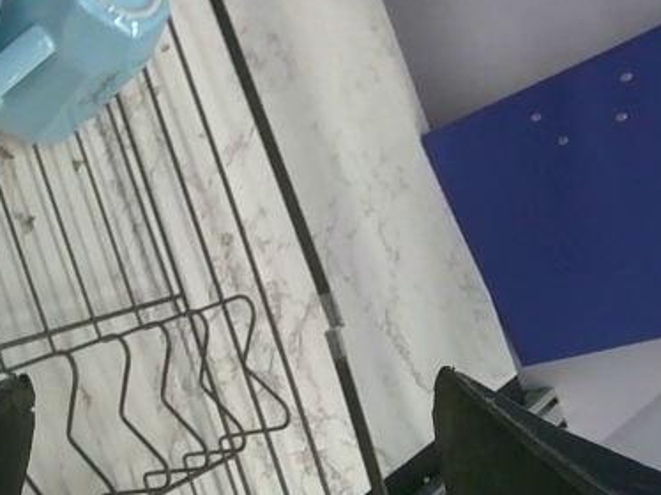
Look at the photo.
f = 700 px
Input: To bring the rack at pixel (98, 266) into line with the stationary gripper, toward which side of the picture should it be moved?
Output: Right
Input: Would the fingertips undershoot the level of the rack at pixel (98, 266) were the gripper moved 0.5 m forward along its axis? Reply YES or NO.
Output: NO
